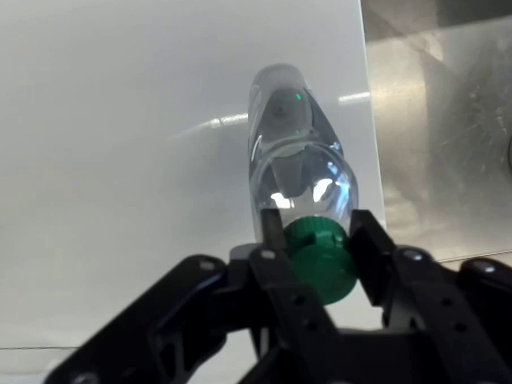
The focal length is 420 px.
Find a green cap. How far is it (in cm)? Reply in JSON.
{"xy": [322, 265], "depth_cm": 15.6}
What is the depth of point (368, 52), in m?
0.55
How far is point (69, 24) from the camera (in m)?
0.39
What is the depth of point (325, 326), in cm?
8.8
